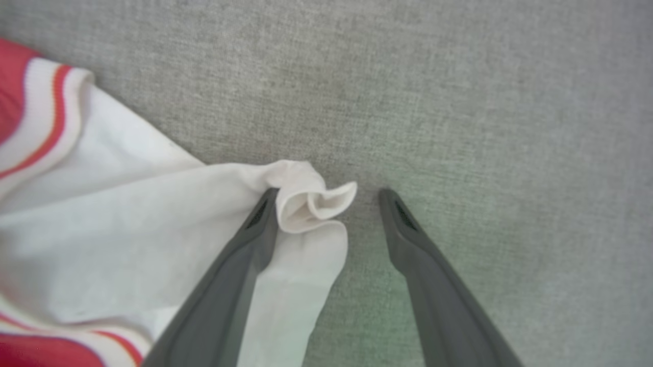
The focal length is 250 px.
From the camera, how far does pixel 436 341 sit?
0.06m

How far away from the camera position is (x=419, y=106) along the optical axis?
93 mm

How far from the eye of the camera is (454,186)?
0.323 ft

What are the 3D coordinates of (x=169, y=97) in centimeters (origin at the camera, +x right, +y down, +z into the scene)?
(-5.3, -2.9, 8.4)

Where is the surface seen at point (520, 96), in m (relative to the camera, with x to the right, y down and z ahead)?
(0.076, -0.033, 0.094)

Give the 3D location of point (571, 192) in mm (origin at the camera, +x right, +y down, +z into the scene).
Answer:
(104, 5, 100)

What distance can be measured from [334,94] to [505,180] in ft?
0.25

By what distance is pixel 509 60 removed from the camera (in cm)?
9.2

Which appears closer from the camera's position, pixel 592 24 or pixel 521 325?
pixel 592 24

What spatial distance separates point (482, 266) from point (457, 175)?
0.04 meters

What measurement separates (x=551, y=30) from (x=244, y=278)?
14.1cm

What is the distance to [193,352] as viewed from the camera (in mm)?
52

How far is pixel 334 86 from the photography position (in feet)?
0.30

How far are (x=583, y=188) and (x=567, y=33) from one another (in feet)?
0.21

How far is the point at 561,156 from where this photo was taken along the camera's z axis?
9.8 cm

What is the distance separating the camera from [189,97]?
0.09 meters

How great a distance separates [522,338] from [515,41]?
0.430ft

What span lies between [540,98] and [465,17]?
44 millimetres

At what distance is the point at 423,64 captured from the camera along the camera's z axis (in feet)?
0.30

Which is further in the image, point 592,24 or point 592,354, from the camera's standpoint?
point 592,354
